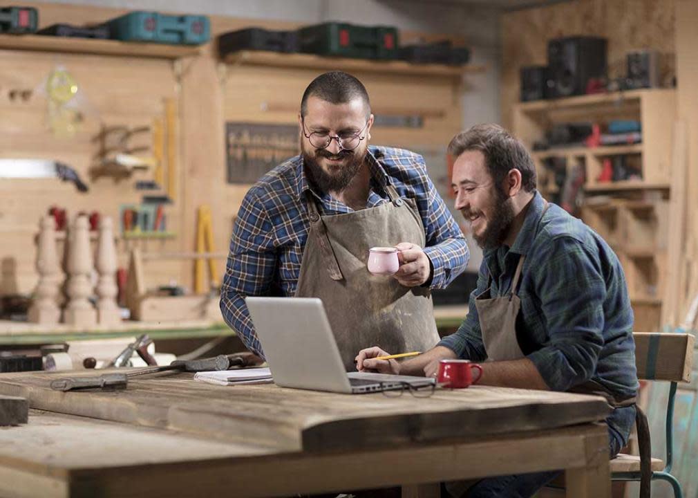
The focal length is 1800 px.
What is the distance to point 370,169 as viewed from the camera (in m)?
5.81

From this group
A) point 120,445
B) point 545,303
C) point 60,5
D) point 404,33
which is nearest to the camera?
point 120,445

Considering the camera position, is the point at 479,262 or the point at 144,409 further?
the point at 479,262

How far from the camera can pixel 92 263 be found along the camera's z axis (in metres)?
9.72

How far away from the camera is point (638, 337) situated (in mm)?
5379

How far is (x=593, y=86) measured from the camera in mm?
11179

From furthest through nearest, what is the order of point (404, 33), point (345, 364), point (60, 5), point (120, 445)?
point (404, 33)
point (60, 5)
point (345, 364)
point (120, 445)

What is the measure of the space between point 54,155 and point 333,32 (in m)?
1.81

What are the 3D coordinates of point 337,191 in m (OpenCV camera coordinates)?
(-0.04, -0.18, 5.64)

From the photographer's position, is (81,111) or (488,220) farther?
(81,111)

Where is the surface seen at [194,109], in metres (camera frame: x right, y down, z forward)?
(-0.92, -0.83, 10.78)

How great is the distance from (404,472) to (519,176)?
1259 millimetres

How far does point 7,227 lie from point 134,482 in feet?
21.9

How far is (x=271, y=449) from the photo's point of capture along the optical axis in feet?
11.7

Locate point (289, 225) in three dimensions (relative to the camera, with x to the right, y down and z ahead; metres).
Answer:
(-0.19, -0.07, 5.64)

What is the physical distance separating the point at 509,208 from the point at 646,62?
20.6 feet

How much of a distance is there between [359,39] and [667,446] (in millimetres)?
5704

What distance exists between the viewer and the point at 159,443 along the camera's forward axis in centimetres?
375

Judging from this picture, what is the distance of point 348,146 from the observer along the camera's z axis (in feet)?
17.4

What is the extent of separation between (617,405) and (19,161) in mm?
5951

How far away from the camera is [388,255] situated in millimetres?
5295

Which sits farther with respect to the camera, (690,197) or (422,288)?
(690,197)

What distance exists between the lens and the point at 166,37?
9.96m
